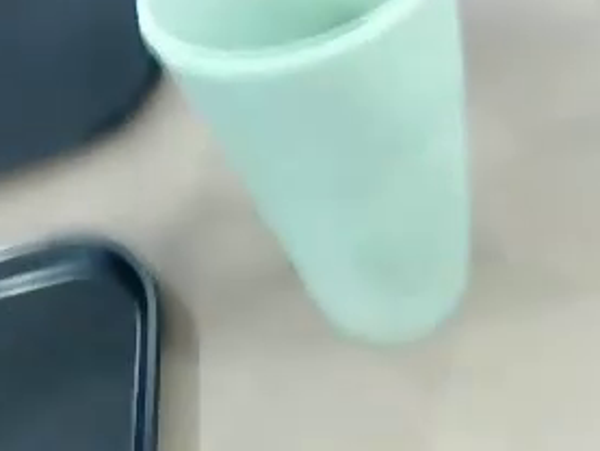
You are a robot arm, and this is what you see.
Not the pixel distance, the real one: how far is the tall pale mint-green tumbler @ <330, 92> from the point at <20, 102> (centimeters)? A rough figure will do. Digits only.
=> 33
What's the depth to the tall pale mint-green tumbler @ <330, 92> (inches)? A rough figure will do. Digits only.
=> 8
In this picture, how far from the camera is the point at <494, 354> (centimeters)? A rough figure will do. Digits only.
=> 30
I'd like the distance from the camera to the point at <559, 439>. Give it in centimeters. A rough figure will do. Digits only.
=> 28
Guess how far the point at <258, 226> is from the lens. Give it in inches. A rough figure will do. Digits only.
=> 14
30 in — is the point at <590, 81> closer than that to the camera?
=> Yes
